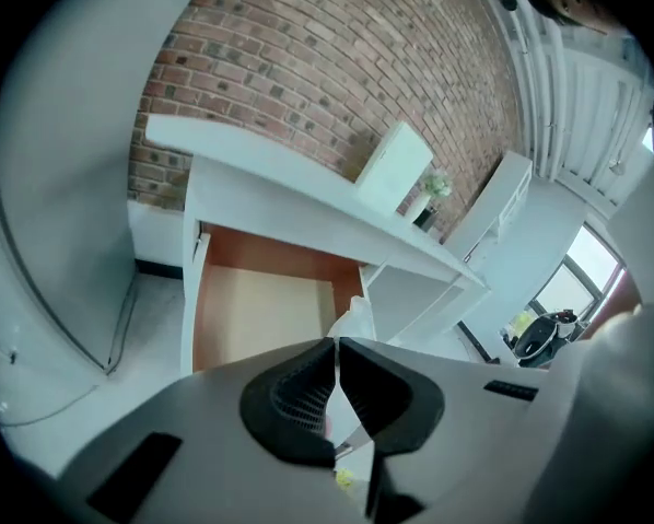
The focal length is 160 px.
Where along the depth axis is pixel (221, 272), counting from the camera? 26.9cm
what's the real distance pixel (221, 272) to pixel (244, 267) 4.3cm
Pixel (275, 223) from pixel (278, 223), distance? 0.4cm
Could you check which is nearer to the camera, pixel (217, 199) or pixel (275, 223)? pixel (217, 199)
